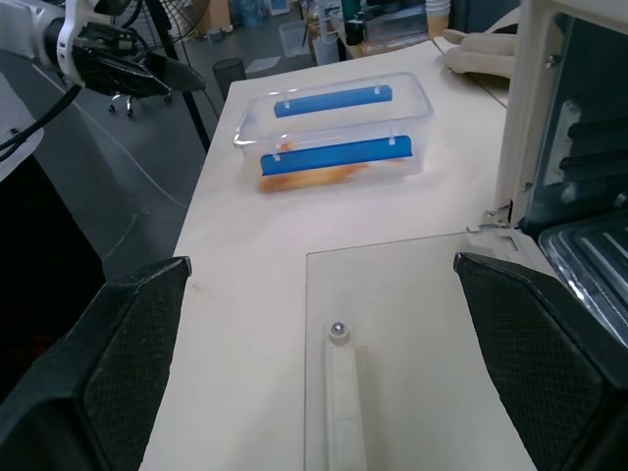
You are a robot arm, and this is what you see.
### Work out whether the spot at (612,274) or the spot at (341,89) is the more distant one.
the spot at (341,89)

### How much extra depth does the spot at (360,196) have over the spot at (541,407)? (Unit: centimeters)
32.6 cm

### Taking depth into account, what's the distance between the spot at (568,150) and the spot at (341,89)? (Unit: centimeters)
29.8 cm

### The spot at (568,150) or the spot at (161,92): which one is nearer the camera?
the spot at (568,150)

### I'd like to know the distance between the spot at (360,196) and the spot at (547,258). (Unit: centimeters)
18.5 cm

### Estimate depth: the spot at (547,258). (Unit: centimeters)
24.9 cm

